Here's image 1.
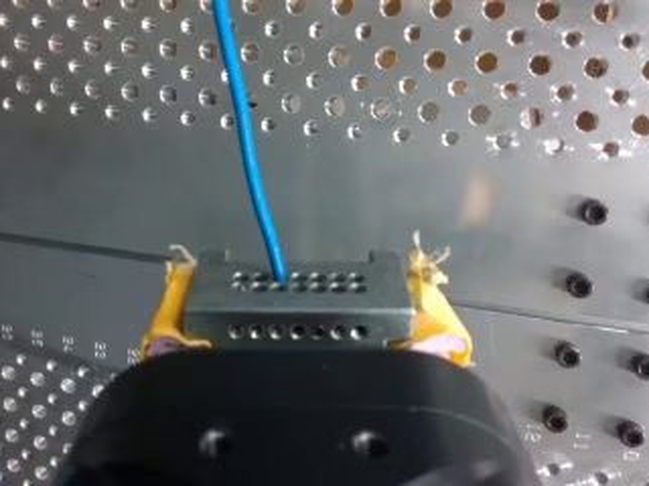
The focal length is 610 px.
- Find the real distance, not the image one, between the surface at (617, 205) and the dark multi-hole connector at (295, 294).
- 17.8 cm.
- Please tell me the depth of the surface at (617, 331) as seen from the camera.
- 25.3 cm.
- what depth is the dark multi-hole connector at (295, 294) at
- 11.6 cm.
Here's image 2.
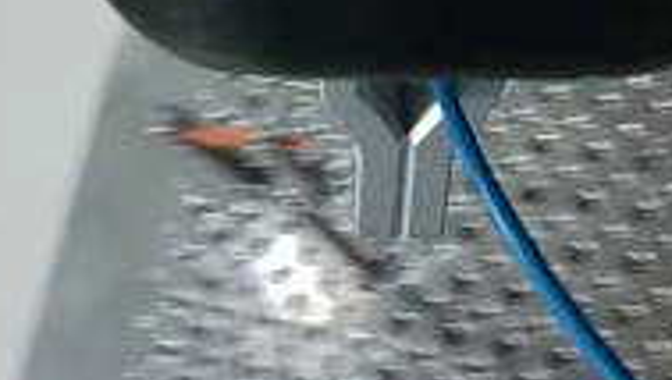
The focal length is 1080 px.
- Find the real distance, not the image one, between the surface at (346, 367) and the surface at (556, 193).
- 10.1 cm.
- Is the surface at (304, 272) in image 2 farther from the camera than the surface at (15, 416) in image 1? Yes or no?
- Yes.
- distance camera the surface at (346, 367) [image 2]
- 40.4 cm.
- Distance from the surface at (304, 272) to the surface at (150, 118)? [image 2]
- 9.7 cm.
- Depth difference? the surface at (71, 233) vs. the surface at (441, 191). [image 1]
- 5.3 cm.
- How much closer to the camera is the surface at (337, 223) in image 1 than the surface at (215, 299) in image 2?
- 14.8 cm.
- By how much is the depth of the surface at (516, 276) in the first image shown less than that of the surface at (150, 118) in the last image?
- 19.4 cm.
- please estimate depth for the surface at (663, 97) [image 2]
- 40.6 cm.
